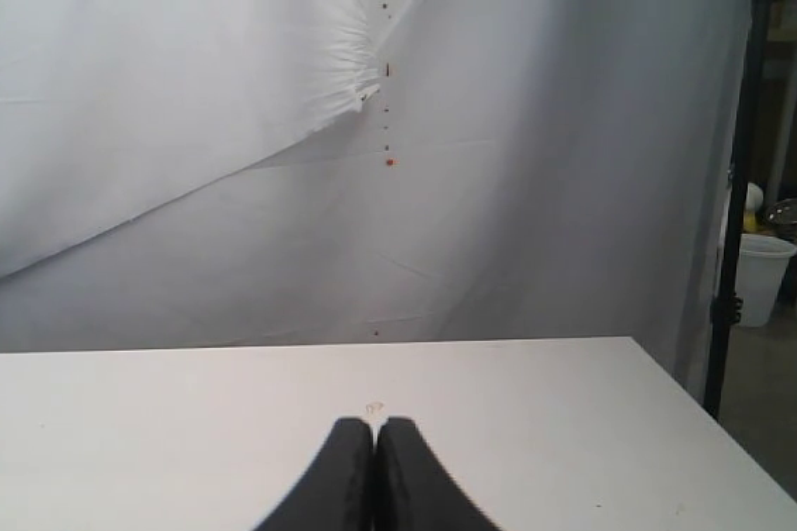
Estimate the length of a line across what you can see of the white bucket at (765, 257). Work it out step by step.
Physical size ~ 34.8 cm
Edge pixels: (757, 325), (770, 237)
Size in the image = sqrt((770 - 757)**2 + (325 - 237)**2) = 89 px
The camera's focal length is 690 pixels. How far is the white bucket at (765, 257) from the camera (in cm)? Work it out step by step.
Depth = focal length * physical size / size in the image = 690 * 34.8 / 89 = 269.8 cm
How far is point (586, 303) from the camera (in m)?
1.09
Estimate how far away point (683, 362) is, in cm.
113.4
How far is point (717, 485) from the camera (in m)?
0.51
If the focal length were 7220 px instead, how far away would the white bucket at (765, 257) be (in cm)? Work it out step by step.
Depth = focal length * physical size / size in the image = 7220 * 34.8 / 89 = 2823.1 cm
